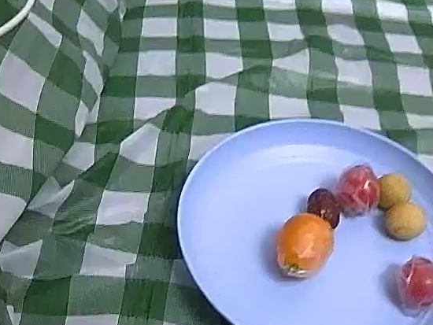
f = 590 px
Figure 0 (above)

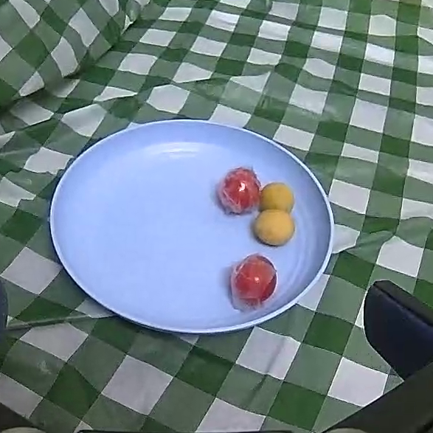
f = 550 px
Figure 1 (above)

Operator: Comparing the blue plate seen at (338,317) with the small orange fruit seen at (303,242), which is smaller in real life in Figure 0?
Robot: The small orange fruit.
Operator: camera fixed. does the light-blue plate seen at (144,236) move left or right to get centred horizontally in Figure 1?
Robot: Right.
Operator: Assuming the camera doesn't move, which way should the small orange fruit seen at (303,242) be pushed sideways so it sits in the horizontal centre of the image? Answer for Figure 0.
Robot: Left.
